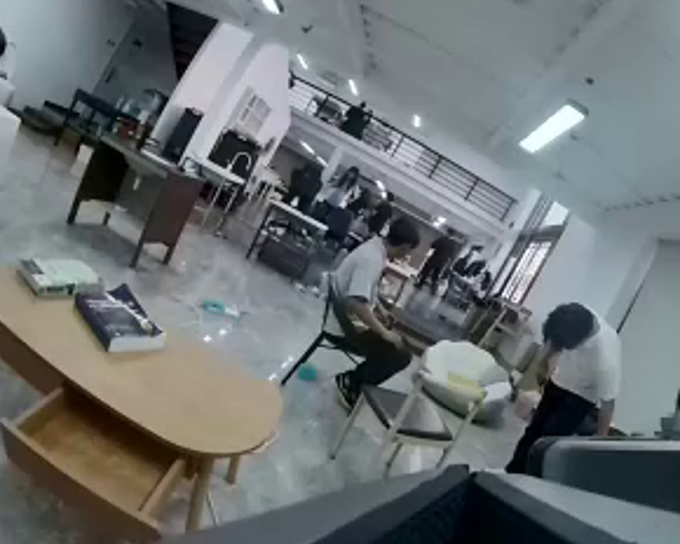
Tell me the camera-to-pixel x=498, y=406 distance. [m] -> 2.83 m
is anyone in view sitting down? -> Yes, one person is.
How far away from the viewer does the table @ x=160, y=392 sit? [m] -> 0.91 m
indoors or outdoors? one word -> Indoors
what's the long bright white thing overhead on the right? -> It's a ceiling light.
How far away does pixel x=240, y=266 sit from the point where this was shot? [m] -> 4.19 m
